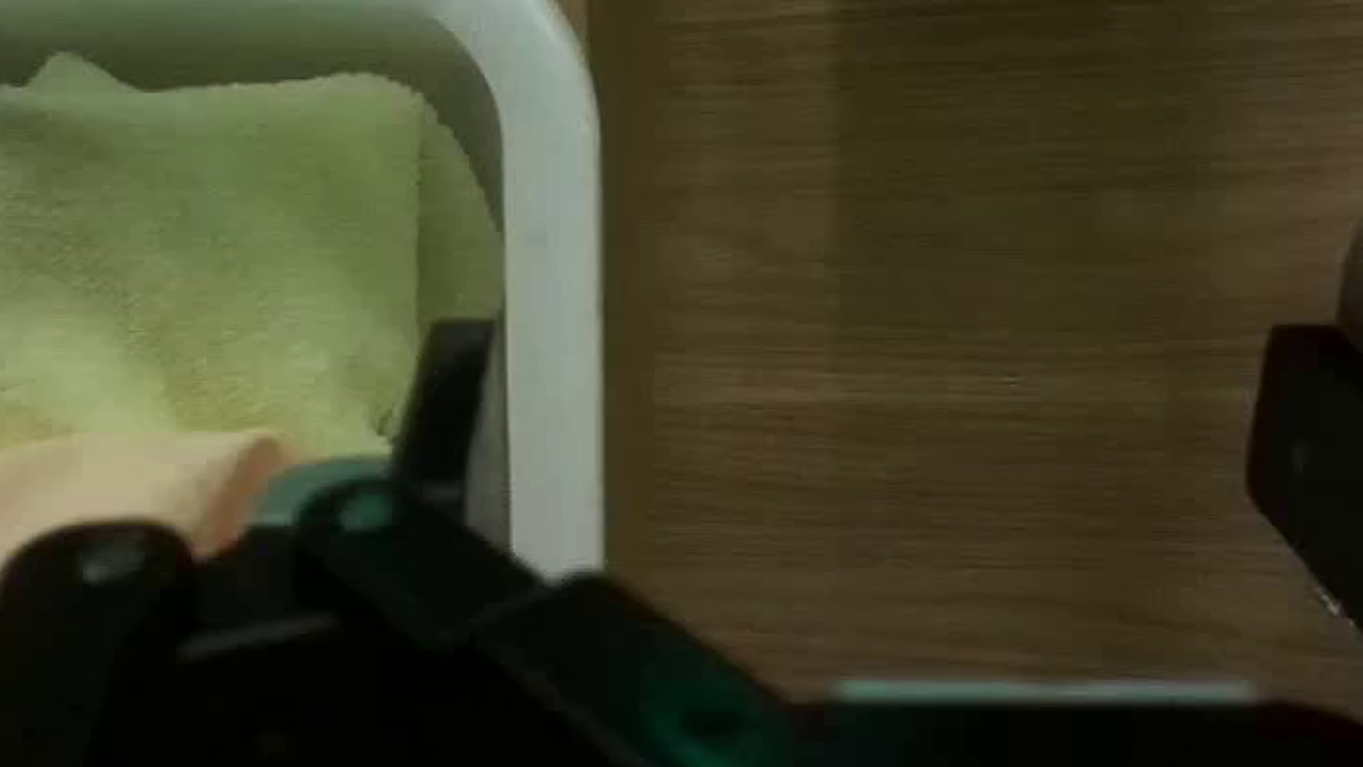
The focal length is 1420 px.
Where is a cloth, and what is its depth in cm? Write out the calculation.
Location: (174, 259)
Endpoints: (125, 431), (126, 85)
Span in pixels = √((126 - 125)² + (431 - 85)²) = 346 px
Real span ≈ 6.1 cm
Depth = focal length · real span / span in pixels = 1420 · 6.1 / 346 = 25.0 cm
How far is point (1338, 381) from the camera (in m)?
0.143
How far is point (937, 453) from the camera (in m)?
0.567
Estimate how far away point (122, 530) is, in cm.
10.9
